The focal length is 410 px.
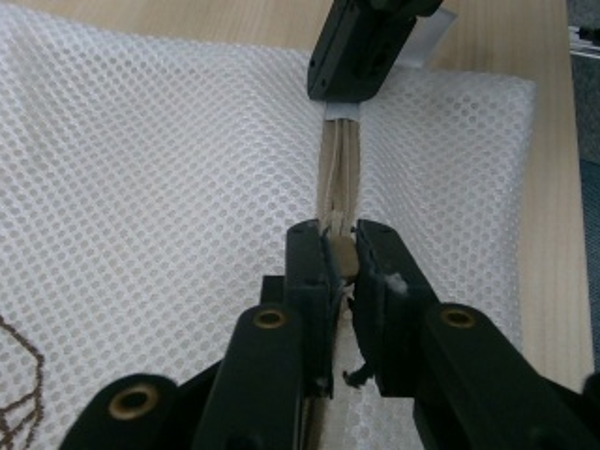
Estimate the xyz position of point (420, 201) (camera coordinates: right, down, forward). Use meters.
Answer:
(0.042, -0.008, 0.142)

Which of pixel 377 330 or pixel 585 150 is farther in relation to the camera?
pixel 585 150

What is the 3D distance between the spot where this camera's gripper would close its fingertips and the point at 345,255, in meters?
0.011

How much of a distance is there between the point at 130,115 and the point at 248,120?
45 millimetres

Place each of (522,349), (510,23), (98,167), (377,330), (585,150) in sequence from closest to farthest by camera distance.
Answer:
(377,330), (522,349), (98,167), (510,23), (585,150)

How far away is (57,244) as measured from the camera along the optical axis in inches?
5.37

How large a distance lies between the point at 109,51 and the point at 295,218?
109 millimetres

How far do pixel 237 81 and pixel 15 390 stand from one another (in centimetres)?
12.8

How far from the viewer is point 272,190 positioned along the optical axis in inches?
5.64

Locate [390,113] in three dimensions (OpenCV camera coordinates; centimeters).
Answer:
(3.5, -4.3, 15.6)

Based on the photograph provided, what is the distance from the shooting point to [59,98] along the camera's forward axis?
0.511 ft

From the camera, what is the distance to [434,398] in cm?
6.8

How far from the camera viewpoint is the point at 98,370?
122 millimetres

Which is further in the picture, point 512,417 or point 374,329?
point 374,329

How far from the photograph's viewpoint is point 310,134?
15.2 centimetres

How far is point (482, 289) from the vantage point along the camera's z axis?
0.430 ft

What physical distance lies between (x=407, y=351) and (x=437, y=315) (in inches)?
0.41

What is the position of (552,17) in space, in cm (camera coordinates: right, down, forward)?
(11.8, -9.7, 18.7)

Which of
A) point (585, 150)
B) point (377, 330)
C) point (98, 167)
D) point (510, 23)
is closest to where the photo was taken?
point (377, 330)

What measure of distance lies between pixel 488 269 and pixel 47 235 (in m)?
0.148

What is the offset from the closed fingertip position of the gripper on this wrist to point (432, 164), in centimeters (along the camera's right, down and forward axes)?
(3.7, -3.0, 3.4)

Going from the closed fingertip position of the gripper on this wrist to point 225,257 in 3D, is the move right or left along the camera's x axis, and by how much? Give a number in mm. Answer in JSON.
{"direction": "left", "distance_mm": 36}

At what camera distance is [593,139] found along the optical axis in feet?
2.835

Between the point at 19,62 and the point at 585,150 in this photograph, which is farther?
the point at 585,150

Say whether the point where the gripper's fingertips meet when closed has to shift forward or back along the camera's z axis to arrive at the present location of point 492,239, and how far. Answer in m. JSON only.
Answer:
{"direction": "forward", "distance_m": 0.023}

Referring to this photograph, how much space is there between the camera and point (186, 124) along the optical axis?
0.508ft

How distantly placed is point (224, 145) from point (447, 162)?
8.2cm
